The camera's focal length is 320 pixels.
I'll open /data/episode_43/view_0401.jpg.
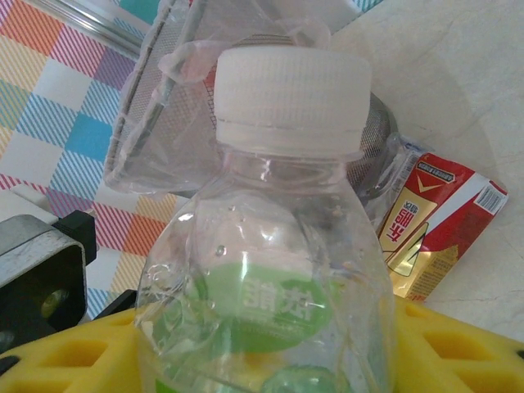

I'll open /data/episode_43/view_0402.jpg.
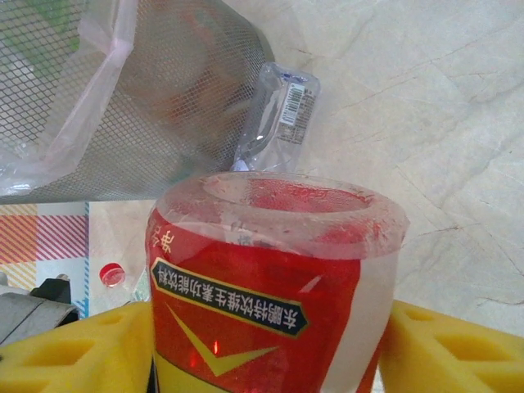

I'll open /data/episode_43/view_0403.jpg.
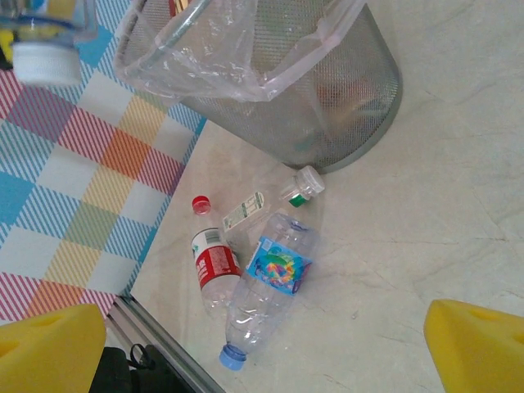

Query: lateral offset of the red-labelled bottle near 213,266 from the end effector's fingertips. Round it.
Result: The horizontal offset in the image from the tool tip to the red-labelled bottle near 213,266 is 7 centimetres to the left.
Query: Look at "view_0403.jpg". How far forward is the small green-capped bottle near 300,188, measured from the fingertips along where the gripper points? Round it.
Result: The fingertips would draw level with the small green-capped bottle near 300,188 after a forward move of 32 centimetres.
